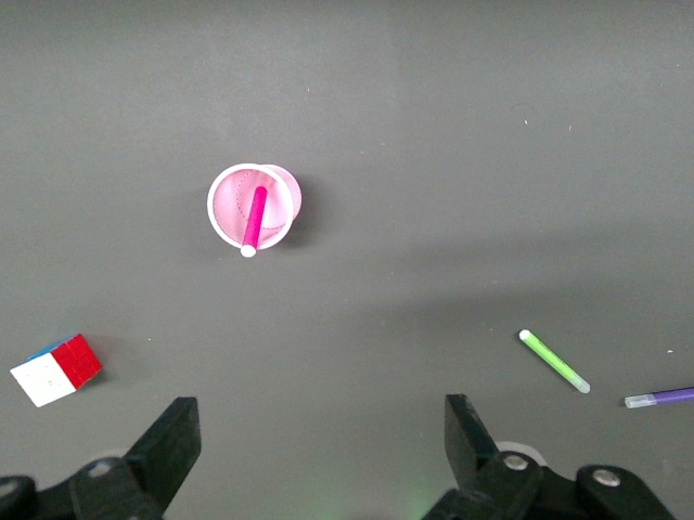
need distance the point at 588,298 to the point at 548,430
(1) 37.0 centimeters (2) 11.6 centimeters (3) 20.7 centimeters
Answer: 3
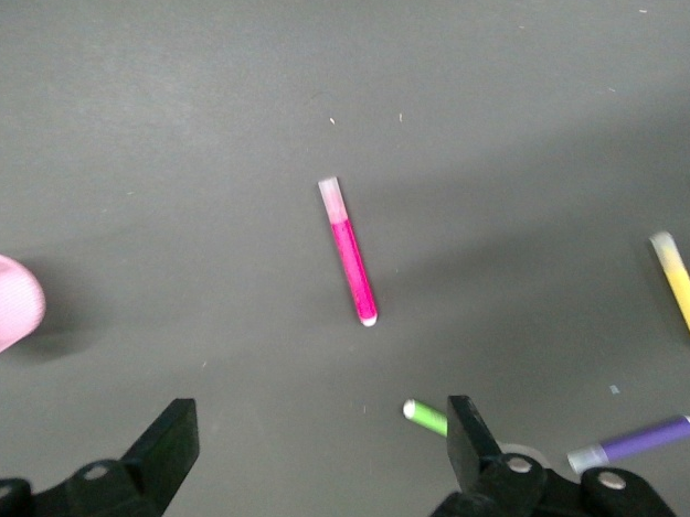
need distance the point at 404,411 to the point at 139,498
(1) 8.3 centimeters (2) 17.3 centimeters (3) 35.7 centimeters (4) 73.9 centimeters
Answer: 3
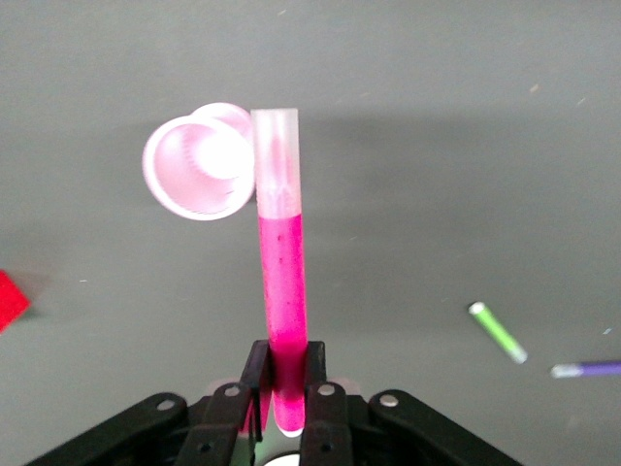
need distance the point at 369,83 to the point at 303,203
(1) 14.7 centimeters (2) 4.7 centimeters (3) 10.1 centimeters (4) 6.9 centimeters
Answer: 1
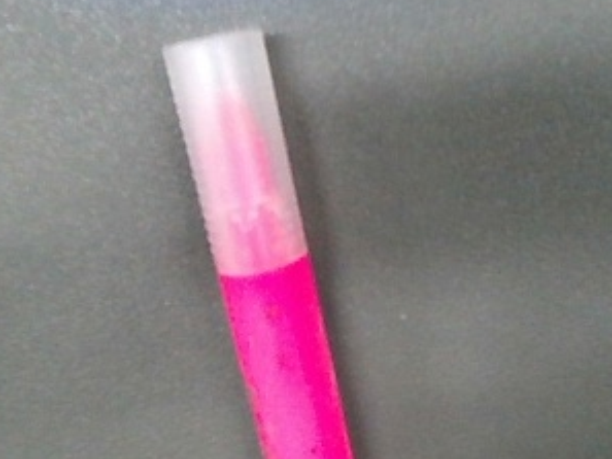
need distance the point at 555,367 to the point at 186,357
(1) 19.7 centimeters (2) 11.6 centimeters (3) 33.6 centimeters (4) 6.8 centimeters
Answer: 4
